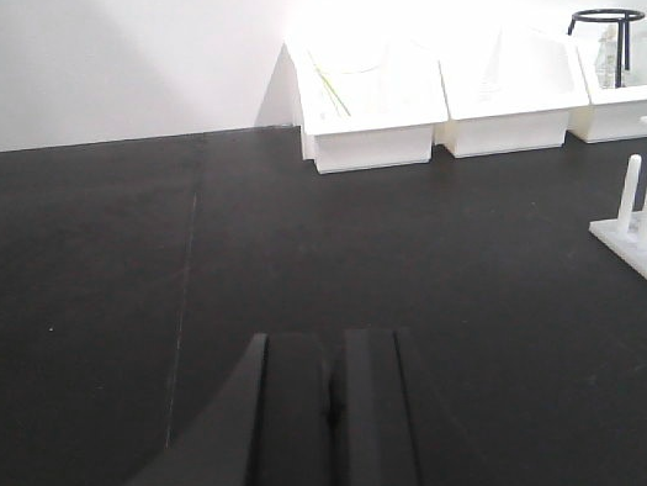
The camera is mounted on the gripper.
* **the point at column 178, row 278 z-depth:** 50 cm
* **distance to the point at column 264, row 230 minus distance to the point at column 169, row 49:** -23 cm
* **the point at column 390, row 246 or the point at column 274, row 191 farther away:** The point at column 274, row 191
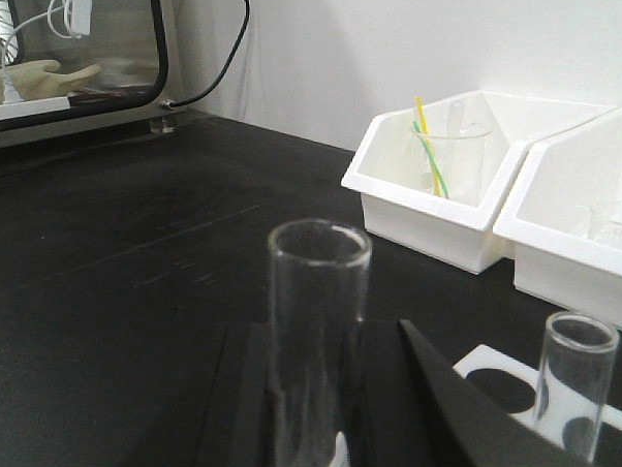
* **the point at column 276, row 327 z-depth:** 10 cm
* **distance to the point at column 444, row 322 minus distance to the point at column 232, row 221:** -18 cm
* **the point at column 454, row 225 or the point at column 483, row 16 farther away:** The point at column 483, row 16
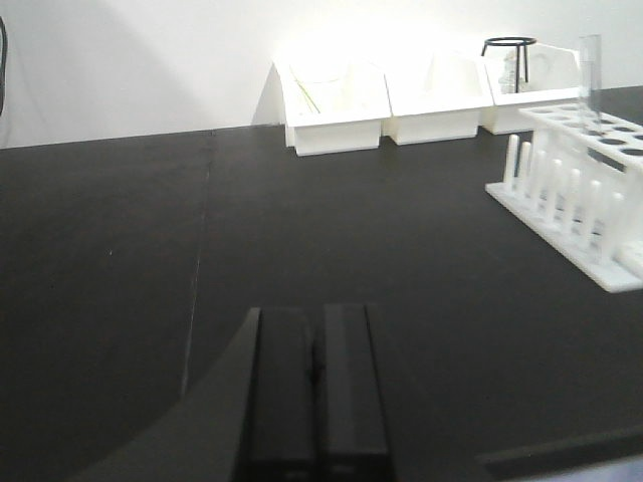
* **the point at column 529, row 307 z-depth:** 40 cm
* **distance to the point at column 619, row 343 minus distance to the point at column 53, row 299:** -10 cm
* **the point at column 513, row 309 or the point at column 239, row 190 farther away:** The point at column 239, row 190
